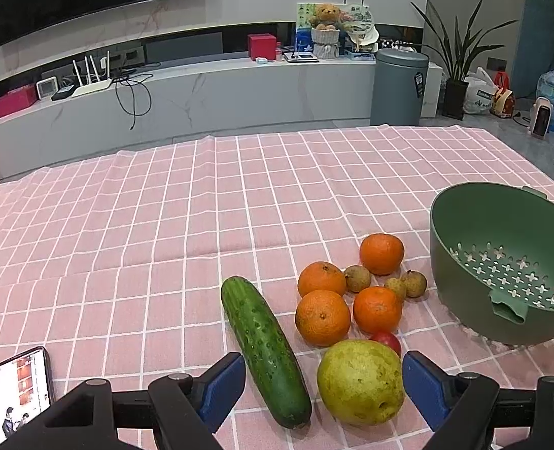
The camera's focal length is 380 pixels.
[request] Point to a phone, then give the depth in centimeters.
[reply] <21, 389>, 25.6 cm
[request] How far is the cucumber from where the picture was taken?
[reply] 26.7 cm
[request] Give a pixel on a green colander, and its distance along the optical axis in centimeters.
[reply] <520, 260>, 37.7 cm
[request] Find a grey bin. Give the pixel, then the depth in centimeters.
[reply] <398, 88>, 159.9 cm
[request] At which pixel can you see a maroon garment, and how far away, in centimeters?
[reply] not visible
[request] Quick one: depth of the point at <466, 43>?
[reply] 175.9 cm
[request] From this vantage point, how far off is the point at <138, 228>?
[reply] 46.5 cm
